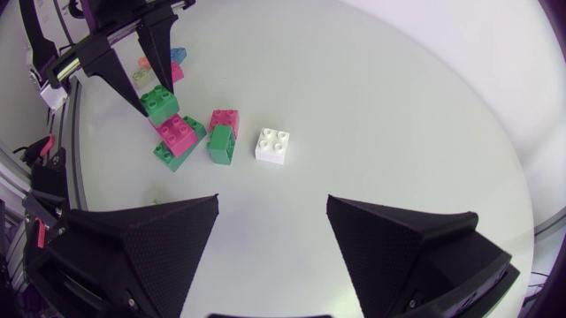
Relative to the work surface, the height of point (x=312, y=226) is 0.0 cm.
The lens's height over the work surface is 19.9 cm.
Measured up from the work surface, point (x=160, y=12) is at 15.0 cm.
